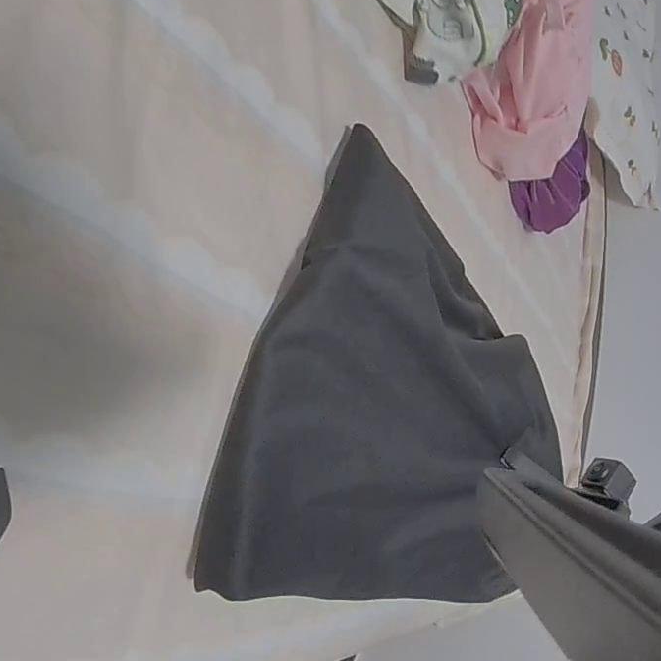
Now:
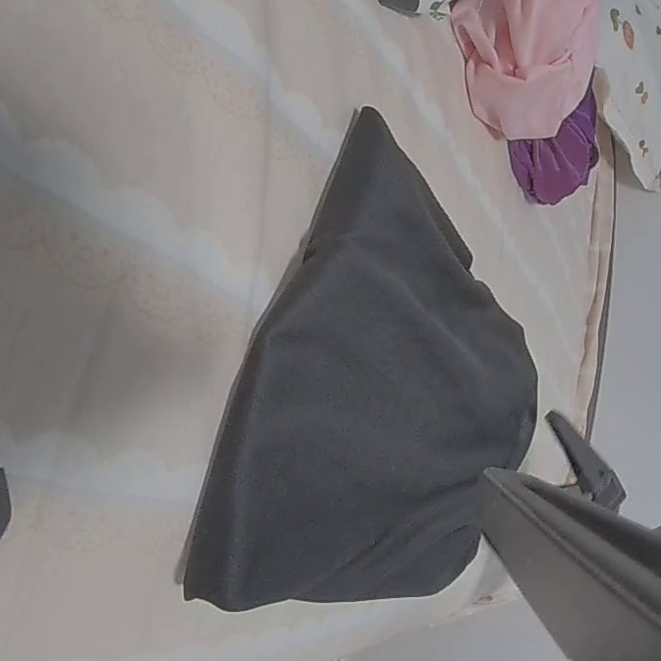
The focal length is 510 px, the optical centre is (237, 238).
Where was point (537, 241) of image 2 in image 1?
[534, 262]
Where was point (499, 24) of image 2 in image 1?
[503, 83]
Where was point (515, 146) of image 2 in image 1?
[515, 185]
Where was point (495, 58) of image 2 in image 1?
[499, 113]
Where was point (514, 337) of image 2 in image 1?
[508, 344]
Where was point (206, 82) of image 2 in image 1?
[285, 176]
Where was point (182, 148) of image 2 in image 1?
[270, 231]
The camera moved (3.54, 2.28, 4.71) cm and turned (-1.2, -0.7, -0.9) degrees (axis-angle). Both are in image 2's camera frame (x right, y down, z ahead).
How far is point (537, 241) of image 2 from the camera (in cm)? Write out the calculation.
Same point in image 1: (534, 262)
Lens distortion: too large to triangulate
Estimated depth ≈ 51.6 cm
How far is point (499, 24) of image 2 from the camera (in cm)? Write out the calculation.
Same point in image 1: (503, 83)
Lens distortion: too large to triangulate
Estimated depth ≈ 32.3 cm
